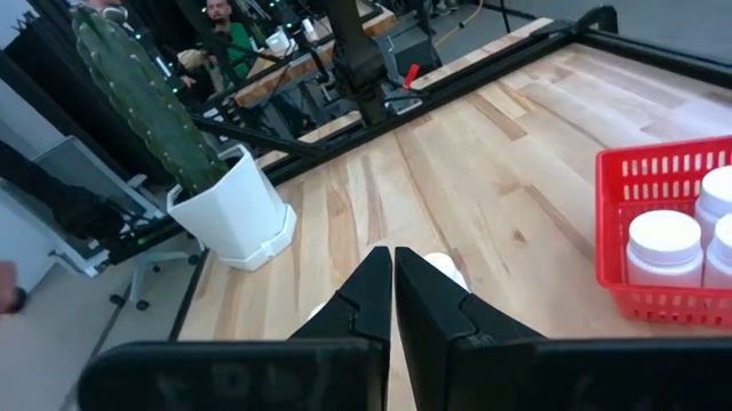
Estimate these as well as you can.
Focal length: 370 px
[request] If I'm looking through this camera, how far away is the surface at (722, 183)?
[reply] 242 mm.
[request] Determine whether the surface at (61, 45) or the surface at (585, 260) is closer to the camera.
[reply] The surface at (585, 260).
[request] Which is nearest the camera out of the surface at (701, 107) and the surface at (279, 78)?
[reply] The surface at (701, 107).
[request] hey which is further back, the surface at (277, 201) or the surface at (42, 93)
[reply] The surface at (42, 93).
